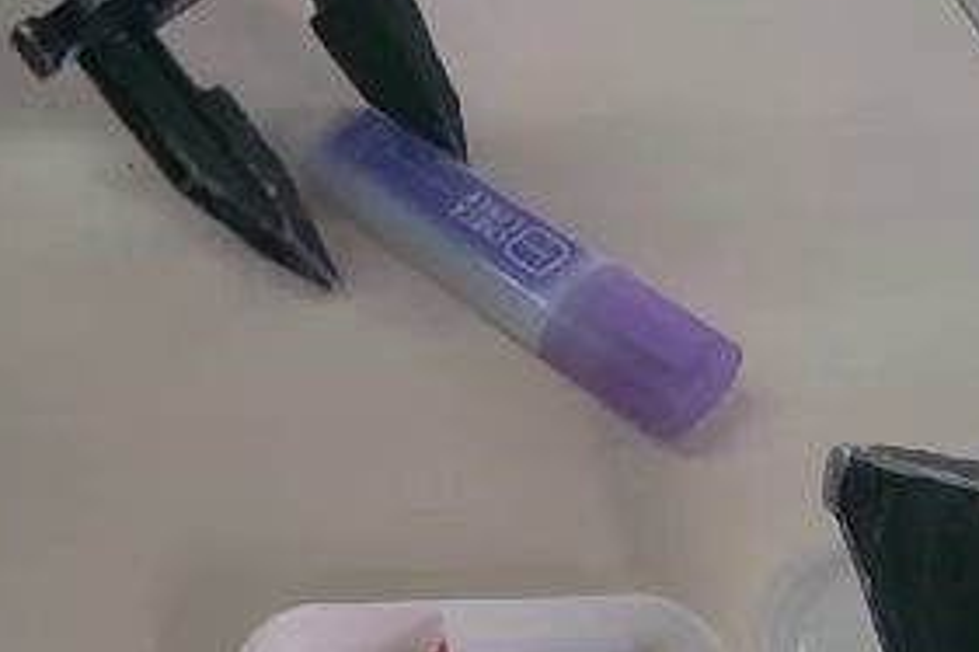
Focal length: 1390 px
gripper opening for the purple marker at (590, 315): 23 millimeters
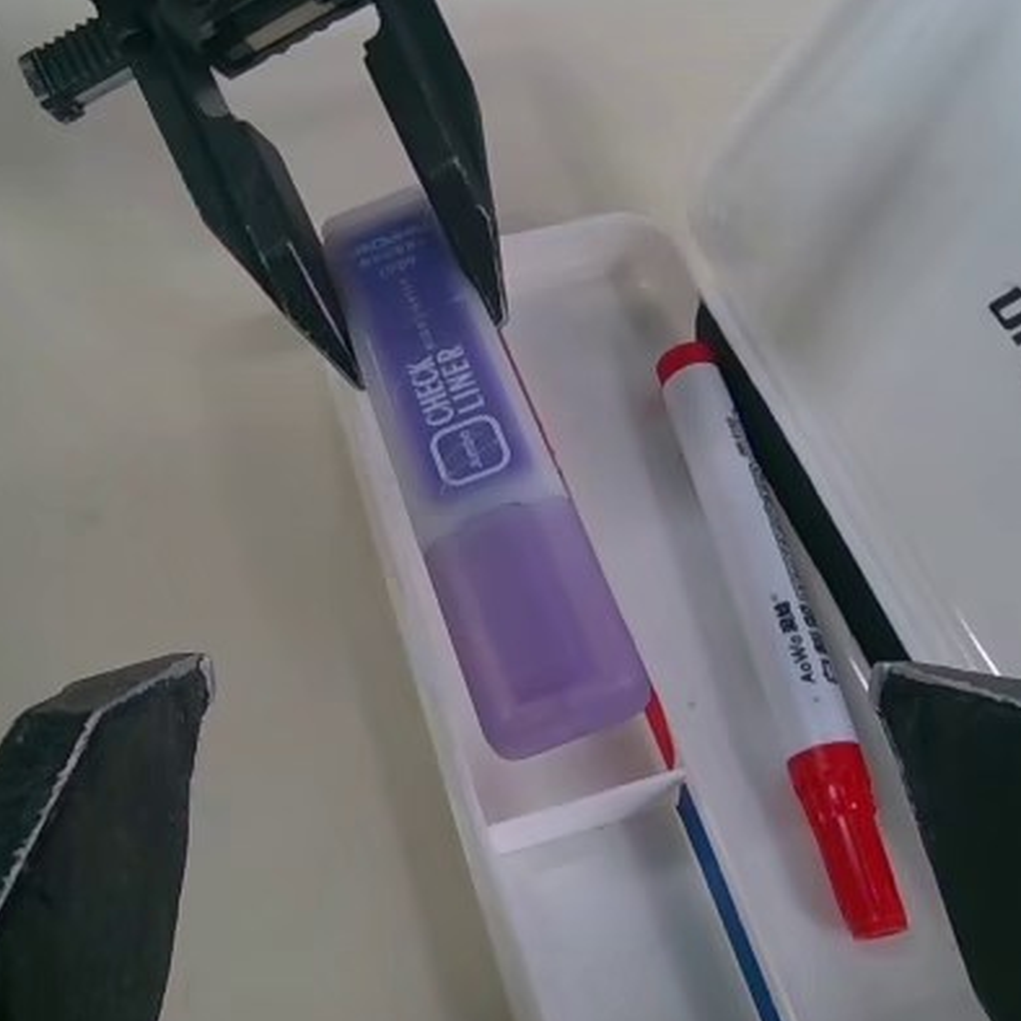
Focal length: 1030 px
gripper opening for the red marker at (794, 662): 13 millimeters
